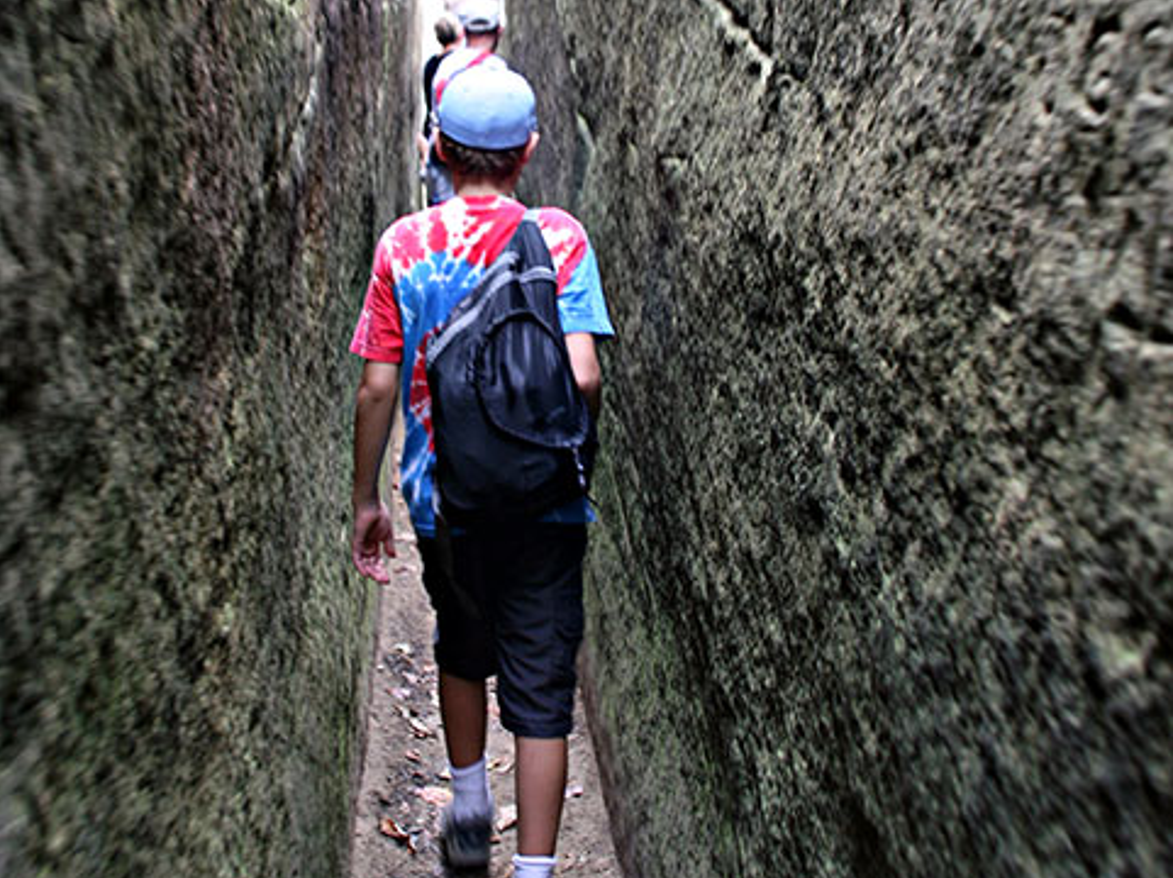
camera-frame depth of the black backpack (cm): 222
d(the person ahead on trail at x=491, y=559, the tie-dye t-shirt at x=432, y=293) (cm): 48
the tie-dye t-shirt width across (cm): 41
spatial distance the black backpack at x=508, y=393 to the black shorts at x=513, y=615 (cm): 45
